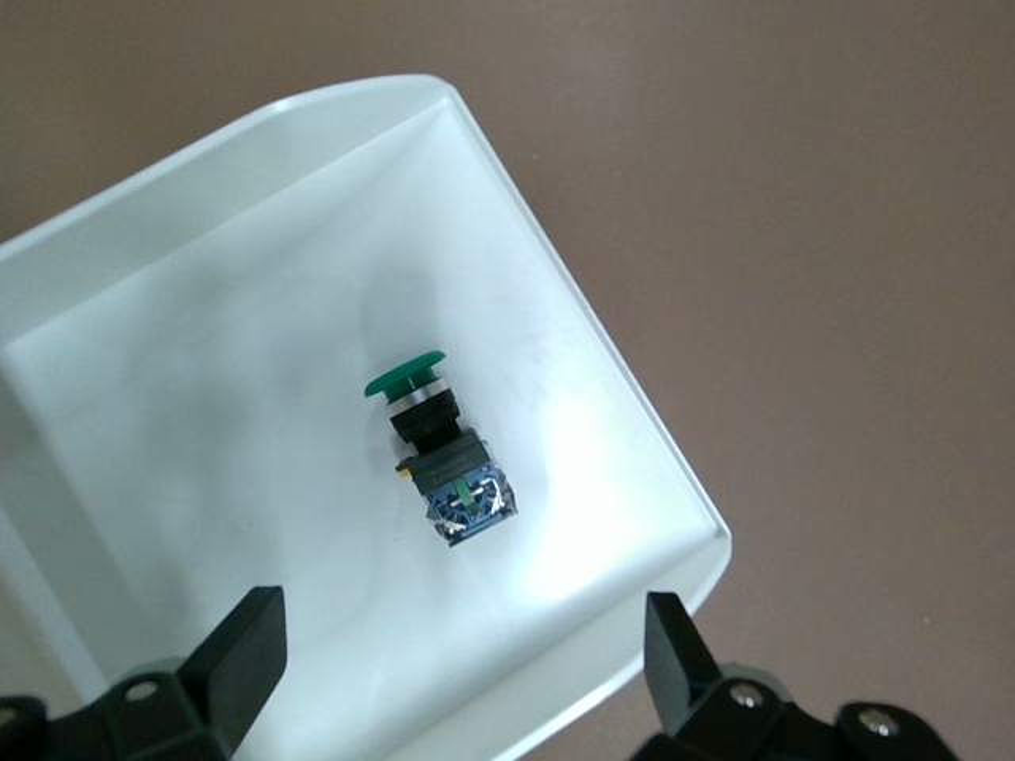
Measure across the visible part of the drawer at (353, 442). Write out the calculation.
Real size ~ 29.2 cm
Opposite edges: (40, 637), (583, 300)
Size in the image = sqrt((583 - 40)**2 + (637 - 300)**2) = 639 px
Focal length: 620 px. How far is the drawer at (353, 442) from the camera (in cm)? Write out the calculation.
Depth = focal length * real size / size in the image = 620 * 29.2 / 639 = 28.3 cm
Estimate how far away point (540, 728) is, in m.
0.22
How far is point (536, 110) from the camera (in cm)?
36.4
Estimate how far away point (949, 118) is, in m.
0.37
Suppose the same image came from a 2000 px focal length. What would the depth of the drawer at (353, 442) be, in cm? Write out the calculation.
Depth = focal length * real size / size in the image = 2000 * 29.2 / 639 = 91.4 cm
